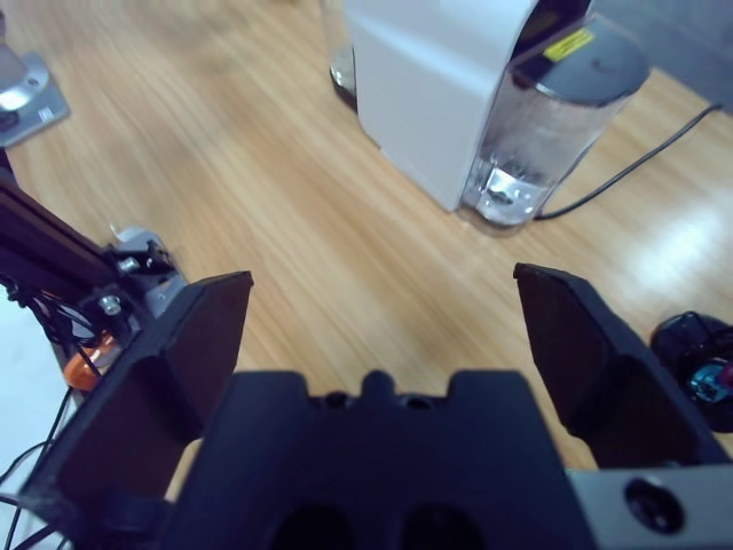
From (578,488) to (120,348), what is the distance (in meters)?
0.374

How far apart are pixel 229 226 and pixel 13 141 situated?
1.114 feet

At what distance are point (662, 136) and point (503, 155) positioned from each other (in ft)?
1.026

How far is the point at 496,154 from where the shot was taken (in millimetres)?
289

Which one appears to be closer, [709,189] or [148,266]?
[148,266]

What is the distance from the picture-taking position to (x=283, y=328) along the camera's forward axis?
33.1cm

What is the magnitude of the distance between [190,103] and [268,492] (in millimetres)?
550

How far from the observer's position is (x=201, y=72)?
0.481 metres

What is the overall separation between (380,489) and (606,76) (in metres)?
0.294

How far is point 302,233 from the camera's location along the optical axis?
374 millimetres

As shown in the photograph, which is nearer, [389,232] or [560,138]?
[560,138]

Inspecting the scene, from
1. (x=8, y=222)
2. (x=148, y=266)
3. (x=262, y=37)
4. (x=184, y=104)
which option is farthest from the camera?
(x=262, y=37)

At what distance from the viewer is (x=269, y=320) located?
0.334 m

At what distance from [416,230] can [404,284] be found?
67 mm

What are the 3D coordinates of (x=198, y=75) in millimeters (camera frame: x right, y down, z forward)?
(-252, -307, 478)

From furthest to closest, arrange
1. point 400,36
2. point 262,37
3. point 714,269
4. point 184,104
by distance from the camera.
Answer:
point 262,37 → point 184,104 → point 714,269 → point 400,36

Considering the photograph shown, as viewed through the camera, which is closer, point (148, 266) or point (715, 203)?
point (148, 266)

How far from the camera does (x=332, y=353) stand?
321 mm

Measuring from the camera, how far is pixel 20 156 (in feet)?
1.382

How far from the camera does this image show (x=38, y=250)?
0.235 meters

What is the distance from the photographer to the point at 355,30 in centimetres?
33.0

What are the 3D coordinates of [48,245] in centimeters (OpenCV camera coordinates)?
(-23.6, -3.3, 24.0)

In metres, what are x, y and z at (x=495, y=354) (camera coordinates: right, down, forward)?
(0.113, 0.060, 0.321)
